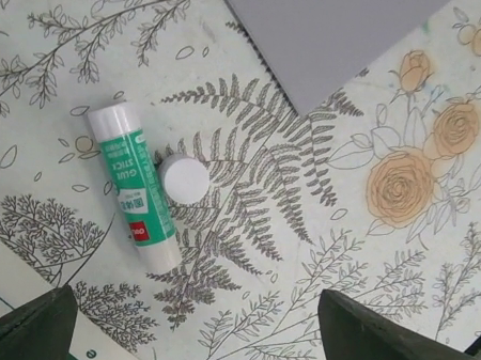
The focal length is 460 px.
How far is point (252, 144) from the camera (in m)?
0.215
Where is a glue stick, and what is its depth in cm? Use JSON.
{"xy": [113, 120], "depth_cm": 18.2}
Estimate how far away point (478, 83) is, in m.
0.230
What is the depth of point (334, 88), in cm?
21.2
